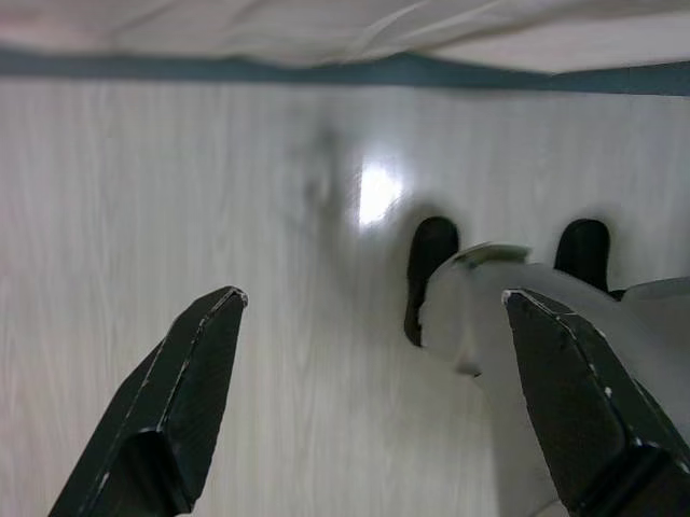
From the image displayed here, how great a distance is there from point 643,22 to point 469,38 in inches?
4.58

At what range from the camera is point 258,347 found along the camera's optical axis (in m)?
0.70

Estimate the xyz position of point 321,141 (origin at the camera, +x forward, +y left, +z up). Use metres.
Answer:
(0.632, 0.038, 0.166)

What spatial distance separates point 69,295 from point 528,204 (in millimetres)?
719

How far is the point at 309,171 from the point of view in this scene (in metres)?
0.64

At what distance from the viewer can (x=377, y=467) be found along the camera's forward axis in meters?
0.74

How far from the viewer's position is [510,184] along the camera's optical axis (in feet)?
2.08

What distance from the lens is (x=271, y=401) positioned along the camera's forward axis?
717 mm

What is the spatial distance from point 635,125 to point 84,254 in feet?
2.74

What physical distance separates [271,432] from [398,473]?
8.93 inches

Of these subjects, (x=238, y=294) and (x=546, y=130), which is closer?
(x=238, y=294)

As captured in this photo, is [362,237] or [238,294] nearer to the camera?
[238,294]

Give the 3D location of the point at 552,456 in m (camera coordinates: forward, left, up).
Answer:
(0.086, -0.041, -0.040)

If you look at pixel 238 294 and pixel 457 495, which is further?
pixel 457 495

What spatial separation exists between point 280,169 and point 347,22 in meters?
0.34

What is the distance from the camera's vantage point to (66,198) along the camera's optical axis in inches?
25.96

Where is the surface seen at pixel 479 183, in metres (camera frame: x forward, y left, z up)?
(0.635, -0.190, 0.106)

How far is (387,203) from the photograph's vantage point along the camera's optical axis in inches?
25.43

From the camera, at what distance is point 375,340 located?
27.18 inches

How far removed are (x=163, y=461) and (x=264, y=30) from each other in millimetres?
350

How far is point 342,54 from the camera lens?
37.5 centimetres
